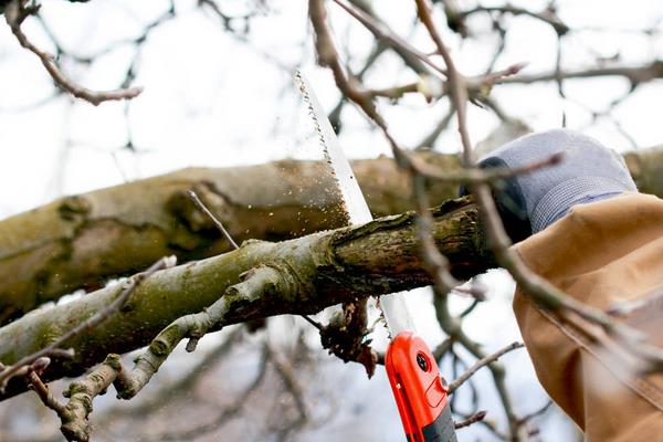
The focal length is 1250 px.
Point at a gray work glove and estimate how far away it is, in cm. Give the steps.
Position in the image: (555, 180)
Endpoints: (495, 195), (623, 160)
Size in pixels = sqrt((623 - 495)^2 + (195 - 160)^2) = 133 px
Physical size: about 10.2 cm
Distance = focal length * physical size / size in pixels = 1250 * 10.2 / 133 = 95.9 cm
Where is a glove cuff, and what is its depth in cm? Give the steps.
Position in the image: (574, 198)
Endpoints: (530, 217), (618, 180)
Size in pixels = sqrt((618 - 530)^2 + (217 - 180)^2) = 95 px
Physical size: about 7.1 cm
Distance = focal length * physical size / size in pixels = 1250 * 7.1 / 95 = 93.4 cm
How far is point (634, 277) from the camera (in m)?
0.819
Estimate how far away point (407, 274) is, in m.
0.967
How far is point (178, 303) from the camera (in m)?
1.081
